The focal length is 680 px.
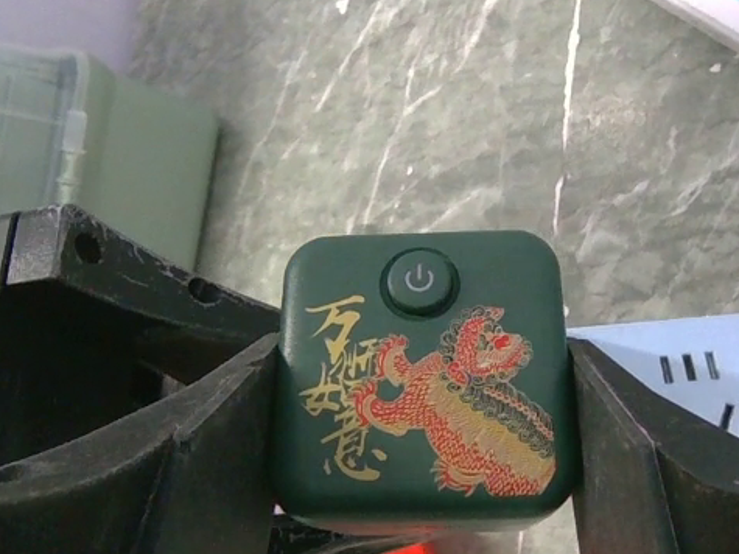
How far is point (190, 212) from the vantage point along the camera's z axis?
1.746 feet

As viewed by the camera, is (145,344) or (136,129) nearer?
(145,344)

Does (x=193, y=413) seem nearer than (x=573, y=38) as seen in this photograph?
Yes

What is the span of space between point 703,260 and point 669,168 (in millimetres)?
42

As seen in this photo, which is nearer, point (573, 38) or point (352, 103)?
point (573, 38)

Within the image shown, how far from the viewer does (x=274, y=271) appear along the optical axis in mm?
472

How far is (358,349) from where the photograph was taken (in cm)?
13.0

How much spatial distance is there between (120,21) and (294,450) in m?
0.691

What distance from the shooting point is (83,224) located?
166mm

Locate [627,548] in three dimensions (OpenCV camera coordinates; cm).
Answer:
(3.6, 3.8, 9.2)

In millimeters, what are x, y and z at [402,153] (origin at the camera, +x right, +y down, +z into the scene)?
(19, -71, 389)

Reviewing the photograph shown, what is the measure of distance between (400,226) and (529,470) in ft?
0.898

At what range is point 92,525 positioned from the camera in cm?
7.2

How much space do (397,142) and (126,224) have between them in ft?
0.698

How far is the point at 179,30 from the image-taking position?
0.609 m

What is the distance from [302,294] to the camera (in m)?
0.136

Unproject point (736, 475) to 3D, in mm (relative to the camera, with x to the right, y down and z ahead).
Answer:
(39, 21, 68)

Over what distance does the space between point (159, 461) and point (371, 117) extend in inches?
13.68

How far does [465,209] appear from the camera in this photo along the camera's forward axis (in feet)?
1.145

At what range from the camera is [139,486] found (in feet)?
0.268

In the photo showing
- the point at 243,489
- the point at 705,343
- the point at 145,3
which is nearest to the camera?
the point at 243,489

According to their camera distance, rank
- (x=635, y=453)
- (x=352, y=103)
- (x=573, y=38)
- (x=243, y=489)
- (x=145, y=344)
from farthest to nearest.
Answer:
(x=352, y=103) > (x=573, y=38) > (x=145, y=344) > (x=243, y=489) > (x=635, y=453)

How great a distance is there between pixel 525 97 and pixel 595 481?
0.250 m
